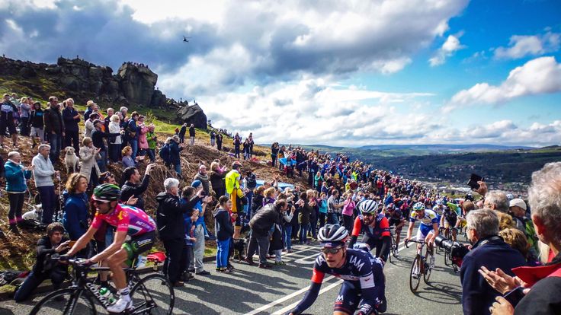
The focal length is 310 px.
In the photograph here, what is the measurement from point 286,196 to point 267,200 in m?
0.95

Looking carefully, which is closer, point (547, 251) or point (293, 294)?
point (547, 251)

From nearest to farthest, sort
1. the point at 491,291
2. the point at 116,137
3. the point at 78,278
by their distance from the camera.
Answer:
1. the point at 491,291
2. the point at 78,278
3. the point at 116,137

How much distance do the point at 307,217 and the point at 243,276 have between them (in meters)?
5.58

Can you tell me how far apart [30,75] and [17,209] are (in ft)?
214

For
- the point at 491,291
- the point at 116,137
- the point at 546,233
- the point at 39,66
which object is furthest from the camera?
the point at 39,66

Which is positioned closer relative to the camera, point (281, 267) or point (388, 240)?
point (388, 240)

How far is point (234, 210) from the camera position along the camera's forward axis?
37.2 feet

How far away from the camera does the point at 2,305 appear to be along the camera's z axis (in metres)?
5.37

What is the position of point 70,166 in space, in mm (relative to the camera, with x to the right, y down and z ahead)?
(-6974, 291, 10250)

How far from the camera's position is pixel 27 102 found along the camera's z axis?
14469 mm

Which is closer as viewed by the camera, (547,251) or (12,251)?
(547,251)

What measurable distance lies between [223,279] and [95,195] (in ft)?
14.2

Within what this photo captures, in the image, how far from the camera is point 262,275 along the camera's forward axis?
8344 mm

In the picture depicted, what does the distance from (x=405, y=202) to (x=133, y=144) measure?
1947 cm

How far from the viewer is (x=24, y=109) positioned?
1491 centimetres

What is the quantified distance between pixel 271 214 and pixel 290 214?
2736 millimetres

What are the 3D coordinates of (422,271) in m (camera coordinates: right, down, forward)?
(3.80, 3.04, 8.24)

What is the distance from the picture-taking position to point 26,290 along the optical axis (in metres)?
5.49

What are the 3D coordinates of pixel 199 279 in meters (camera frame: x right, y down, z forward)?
(-2.01, 3.03, 7.64)

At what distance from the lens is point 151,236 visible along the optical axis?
5.14 metres

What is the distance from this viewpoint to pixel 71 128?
38.5 feet

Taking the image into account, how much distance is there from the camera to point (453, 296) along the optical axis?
25.1ft
